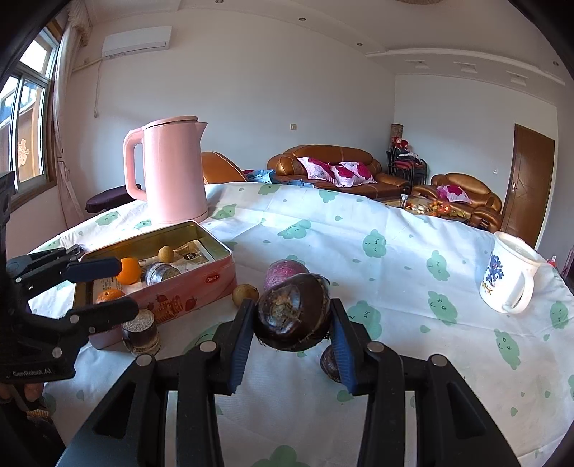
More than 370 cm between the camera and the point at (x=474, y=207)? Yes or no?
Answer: no
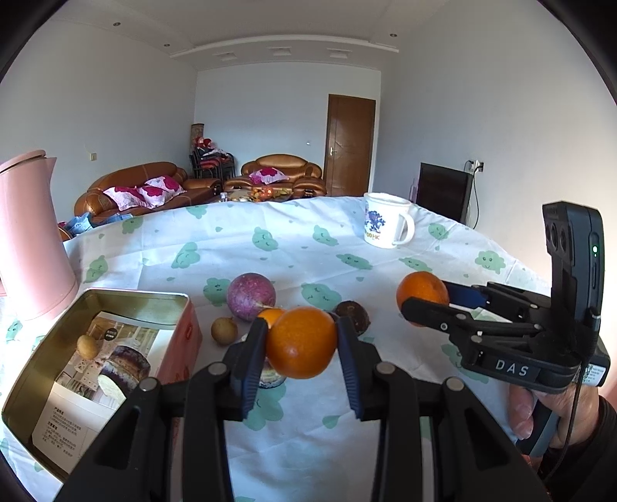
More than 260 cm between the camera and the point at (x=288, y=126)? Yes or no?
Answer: yes
